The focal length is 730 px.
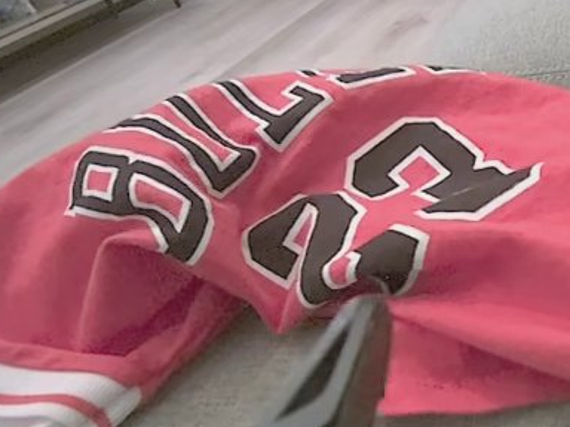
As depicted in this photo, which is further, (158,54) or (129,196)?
(158,54)

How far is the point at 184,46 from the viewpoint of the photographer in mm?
2512

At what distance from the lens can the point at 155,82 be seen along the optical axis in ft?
7.254

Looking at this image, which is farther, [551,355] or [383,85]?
[383,85]

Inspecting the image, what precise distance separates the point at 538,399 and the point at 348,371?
0.336 feet

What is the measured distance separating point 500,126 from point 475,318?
91 millimetres

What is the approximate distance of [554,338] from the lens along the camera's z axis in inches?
6.49

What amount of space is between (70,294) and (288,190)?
7.2 cm

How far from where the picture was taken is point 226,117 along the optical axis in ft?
0.886

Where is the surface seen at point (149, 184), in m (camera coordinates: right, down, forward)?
(-0.038, -0.008, 0.242)

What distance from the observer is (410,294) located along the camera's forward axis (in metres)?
0.200

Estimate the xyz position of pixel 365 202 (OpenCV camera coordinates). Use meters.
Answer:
(0.025, -0.004, 0.239)

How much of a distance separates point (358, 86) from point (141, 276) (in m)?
0.097

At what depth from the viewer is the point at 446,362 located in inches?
7.49

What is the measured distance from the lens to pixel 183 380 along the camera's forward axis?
0.246m

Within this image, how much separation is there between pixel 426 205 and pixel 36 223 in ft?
0.415

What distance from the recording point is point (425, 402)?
0.599 ft

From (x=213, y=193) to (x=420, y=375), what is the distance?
0.308 ft

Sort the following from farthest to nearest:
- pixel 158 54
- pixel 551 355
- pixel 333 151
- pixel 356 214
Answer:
pixel 158 54, pixel 333 151, pixel 356 214, pixel 551 355

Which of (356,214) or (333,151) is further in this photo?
(333,151)

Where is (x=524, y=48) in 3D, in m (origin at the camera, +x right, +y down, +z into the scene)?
(0.181, -0.131, 0.554)

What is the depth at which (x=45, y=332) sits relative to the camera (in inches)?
9.97

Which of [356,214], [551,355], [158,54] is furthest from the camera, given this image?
[158,54]
